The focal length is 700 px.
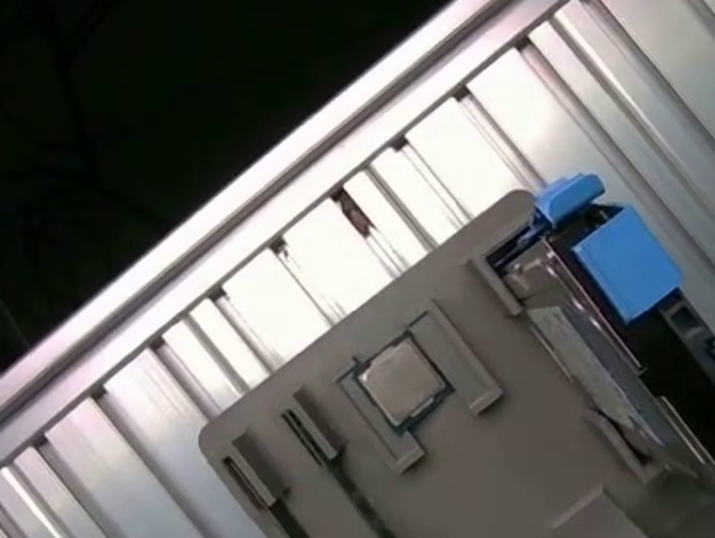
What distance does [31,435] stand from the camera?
37.2cm

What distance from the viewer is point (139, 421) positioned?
0.366 m

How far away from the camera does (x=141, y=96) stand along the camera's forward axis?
4.048 feet

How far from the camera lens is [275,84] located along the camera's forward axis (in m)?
1.209

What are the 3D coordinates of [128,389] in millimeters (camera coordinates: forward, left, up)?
(368, 116, -62)

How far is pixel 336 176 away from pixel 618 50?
0.512 feet

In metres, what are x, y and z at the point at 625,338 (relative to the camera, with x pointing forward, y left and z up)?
(0.190, -0.075, -0.019)

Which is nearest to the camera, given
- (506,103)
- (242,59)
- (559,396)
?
(559,396)

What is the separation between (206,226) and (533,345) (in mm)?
175

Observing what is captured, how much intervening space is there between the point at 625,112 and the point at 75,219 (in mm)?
1073

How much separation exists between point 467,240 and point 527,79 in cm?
8.8

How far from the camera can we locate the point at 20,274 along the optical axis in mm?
1240

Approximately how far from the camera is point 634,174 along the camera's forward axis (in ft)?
1.133

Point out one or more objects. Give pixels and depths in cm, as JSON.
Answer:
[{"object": "disk", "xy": [641, 371], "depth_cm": 18.9}, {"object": "small square chip", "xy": [398, 384], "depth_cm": 33.4}]

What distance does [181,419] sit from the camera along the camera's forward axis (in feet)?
1.192

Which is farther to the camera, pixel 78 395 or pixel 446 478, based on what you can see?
pixel 78 395

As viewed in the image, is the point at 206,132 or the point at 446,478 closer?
the point at 446,478

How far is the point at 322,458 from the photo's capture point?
0.318m
